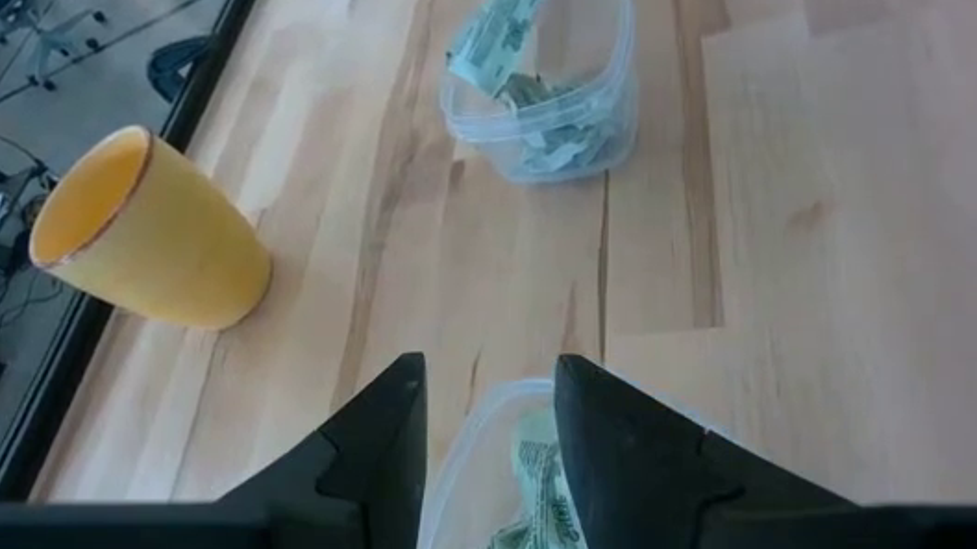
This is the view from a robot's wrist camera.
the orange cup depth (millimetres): 283
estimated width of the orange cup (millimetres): 78
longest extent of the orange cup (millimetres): 122
